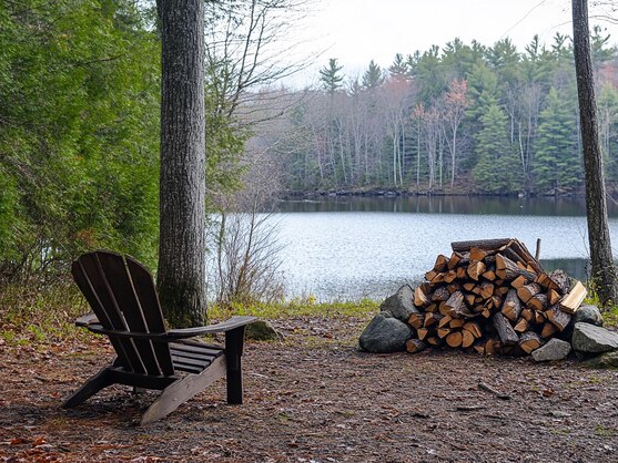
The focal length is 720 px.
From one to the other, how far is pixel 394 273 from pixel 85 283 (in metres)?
14.4

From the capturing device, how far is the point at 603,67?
167 ft

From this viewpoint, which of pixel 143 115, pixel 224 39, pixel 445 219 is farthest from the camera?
pixel 445 219

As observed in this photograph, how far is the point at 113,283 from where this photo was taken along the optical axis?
3.70 metres

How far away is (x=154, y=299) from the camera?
362 centimetres

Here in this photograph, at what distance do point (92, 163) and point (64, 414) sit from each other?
4779mm

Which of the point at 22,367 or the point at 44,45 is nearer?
the point at 22,367

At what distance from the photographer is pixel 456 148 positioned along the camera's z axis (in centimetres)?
5631

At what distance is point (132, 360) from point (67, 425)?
1.58ft

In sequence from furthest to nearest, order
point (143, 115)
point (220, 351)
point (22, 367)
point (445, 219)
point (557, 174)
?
point (557, 174) → point (445, 219) → point (143, 115) → point (22, 367) → point (220, 351)

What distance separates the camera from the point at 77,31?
7.87 metres

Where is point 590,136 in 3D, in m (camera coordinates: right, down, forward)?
(3.38, -1.14, 8.60)

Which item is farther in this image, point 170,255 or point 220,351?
point 170,255

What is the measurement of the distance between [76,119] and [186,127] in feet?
6.67

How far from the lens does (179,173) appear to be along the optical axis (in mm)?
6373

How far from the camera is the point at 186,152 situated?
6.38 metres

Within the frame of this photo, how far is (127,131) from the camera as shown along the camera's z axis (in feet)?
29.0

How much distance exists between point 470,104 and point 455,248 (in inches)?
2067

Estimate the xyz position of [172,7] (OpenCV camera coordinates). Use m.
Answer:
(-1.19, -1.96, 6.31)

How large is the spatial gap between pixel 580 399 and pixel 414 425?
4.28 ft

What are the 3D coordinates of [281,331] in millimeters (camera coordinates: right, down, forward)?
(-274, 993, 7130)

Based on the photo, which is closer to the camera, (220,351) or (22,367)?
(220,351)

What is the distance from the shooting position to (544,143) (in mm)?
50668
